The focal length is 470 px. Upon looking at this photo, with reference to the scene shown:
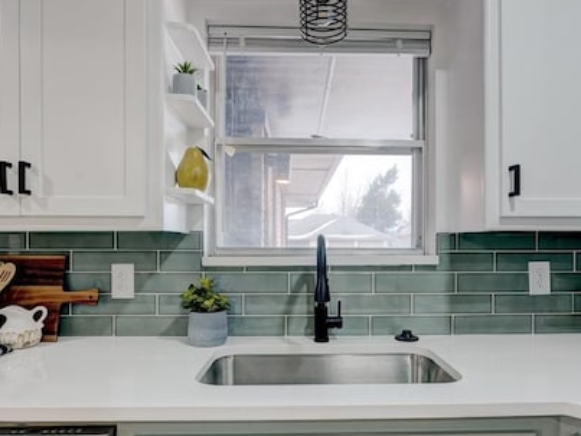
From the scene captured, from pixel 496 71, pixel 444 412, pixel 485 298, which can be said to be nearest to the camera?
pixel 444 412

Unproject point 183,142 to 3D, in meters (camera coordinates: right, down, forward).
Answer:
(-0.38, -0.27, 1.75)

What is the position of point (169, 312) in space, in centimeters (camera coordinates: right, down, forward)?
(-45, 35, 173)

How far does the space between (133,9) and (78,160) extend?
480mm

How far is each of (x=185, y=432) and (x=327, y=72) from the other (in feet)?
4.71

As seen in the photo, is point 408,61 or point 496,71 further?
point 408,61

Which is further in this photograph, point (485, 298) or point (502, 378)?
point (485, 298)

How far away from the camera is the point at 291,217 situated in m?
1.88

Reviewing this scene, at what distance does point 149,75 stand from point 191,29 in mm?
208

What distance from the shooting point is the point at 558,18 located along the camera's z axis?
145cm

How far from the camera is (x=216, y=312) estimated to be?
5.22ft

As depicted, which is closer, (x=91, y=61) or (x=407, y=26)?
(x=91, y=61)

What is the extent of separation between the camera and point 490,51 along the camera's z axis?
4.81ft

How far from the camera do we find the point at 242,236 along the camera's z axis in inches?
73.5

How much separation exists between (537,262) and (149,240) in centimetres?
147

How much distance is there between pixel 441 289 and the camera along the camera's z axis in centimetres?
174

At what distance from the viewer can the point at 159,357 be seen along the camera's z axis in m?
1.45

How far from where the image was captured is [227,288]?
5.75 feet

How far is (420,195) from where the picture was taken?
1.87 m

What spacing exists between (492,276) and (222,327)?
3.37 ft

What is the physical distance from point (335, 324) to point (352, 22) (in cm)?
116

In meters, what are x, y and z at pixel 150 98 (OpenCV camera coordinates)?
(-0.42, -0.35, 1.46)

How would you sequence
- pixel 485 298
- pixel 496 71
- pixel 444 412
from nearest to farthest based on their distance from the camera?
pixel 444 412 < pixel 496 71 < pixel 485 298
